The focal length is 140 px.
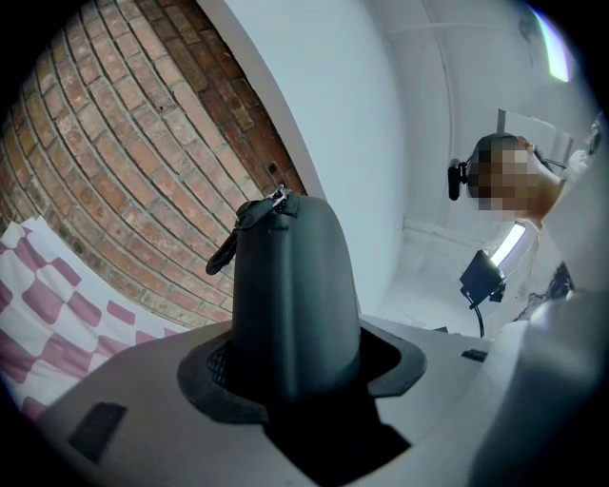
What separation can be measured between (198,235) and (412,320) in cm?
306.4

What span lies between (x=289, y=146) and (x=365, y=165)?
430mm

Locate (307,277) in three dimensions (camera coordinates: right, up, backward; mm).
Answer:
(2, -14, -64)

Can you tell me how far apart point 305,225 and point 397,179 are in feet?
4.643

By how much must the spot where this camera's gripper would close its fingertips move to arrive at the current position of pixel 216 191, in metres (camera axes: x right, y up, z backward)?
(-0.267, 0.215, -0.266)

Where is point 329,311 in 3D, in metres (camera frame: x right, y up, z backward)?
(0.012, -0.030, -0.063)

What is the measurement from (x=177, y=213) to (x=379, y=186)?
1.022 meters

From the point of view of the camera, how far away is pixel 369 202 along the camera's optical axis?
0.785 metres

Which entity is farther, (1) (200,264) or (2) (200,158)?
(1) (200,264)

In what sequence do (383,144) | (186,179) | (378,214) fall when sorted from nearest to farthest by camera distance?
1. (186,179)
2. (383,144)
3. (378,214)

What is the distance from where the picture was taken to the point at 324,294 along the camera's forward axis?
6.4cm

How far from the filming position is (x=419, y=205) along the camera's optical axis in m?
1.512

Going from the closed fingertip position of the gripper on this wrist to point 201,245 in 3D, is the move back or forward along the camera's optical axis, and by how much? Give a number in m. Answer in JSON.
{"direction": "forward", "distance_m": 0.278}

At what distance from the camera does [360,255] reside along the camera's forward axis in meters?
0.926

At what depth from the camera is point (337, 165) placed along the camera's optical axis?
1.617 feet

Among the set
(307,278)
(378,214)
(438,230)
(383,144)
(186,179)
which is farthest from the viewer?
(438,230)

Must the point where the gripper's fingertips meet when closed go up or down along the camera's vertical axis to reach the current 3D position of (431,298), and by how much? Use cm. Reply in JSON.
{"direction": "down", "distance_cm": 86.6}

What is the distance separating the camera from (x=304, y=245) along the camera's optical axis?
66mm

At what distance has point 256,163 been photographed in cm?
43.0

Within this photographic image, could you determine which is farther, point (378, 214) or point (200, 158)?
point (378, 214)

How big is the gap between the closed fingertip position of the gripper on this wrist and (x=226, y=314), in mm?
559

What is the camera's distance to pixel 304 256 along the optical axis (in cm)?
6.5

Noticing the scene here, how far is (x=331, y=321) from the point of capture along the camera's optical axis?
0.062 metres

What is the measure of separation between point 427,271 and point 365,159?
7.901 ft

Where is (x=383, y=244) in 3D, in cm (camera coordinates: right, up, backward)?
(76.8, 1.0, -128.2)

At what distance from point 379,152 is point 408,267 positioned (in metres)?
2.328

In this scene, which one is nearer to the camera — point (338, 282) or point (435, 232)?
point (338, 282)
